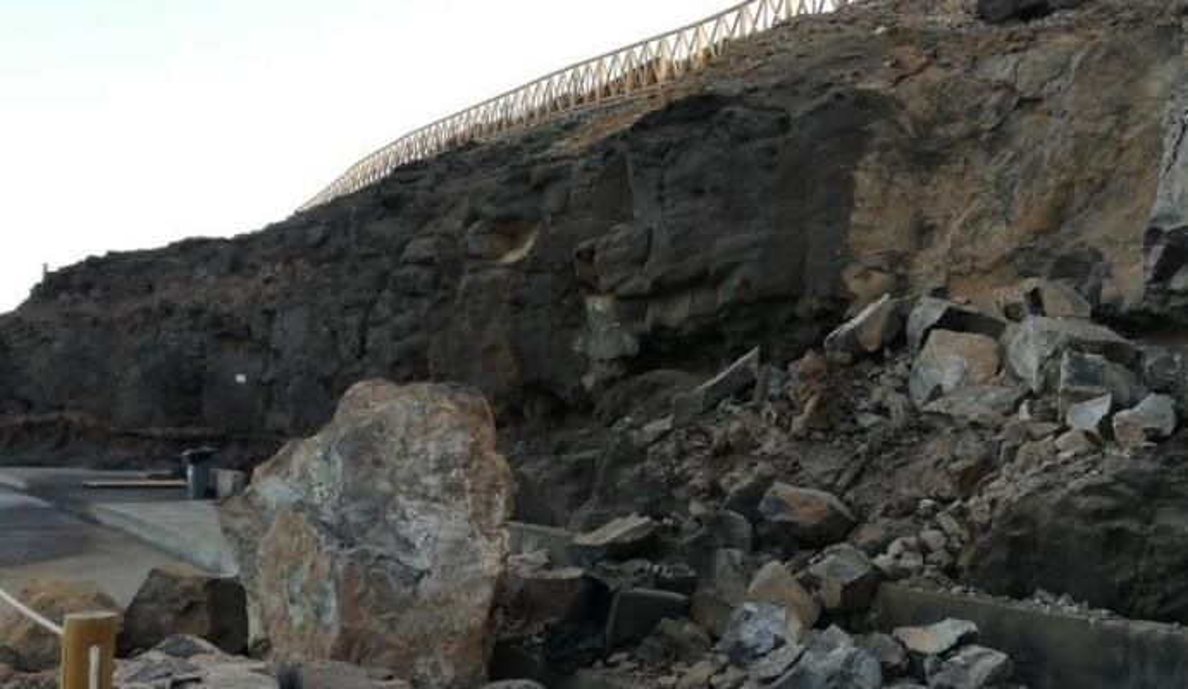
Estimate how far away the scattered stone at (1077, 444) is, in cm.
642.2
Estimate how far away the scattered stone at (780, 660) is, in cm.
599.8
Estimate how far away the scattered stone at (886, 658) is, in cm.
583.6
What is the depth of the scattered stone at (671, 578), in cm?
739.5
